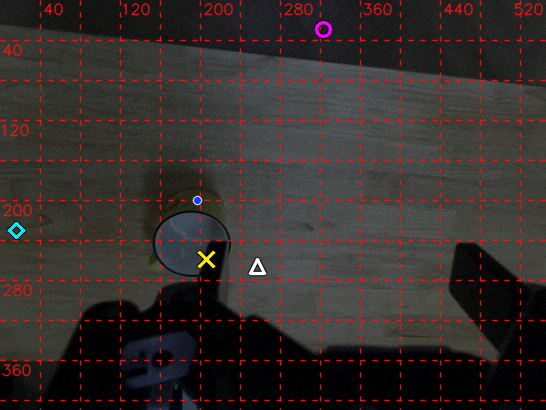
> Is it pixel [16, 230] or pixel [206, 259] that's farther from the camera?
pixel [16, 230]
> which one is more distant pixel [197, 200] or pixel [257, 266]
pixel [257, 266]
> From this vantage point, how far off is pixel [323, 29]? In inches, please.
51.5
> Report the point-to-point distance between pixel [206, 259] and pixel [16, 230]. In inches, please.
21.6
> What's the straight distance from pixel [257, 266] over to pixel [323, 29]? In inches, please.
37.0
